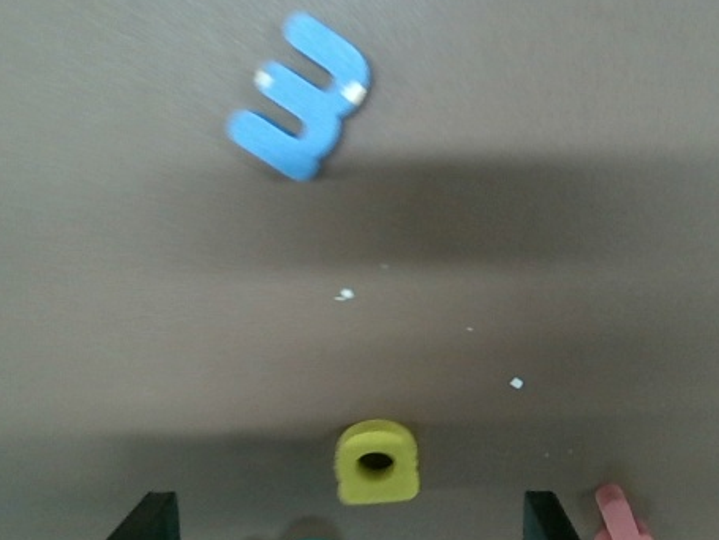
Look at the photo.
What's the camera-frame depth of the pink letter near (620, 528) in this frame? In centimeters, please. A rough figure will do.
19 centimeters
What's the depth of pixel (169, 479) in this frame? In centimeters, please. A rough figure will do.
20 centimeters
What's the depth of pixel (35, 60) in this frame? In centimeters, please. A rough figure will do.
16 centimeters
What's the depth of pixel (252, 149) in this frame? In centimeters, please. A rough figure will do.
16 centimeters
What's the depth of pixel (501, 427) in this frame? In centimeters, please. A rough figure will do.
19 centimeters
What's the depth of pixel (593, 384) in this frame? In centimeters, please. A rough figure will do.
18 centimeters
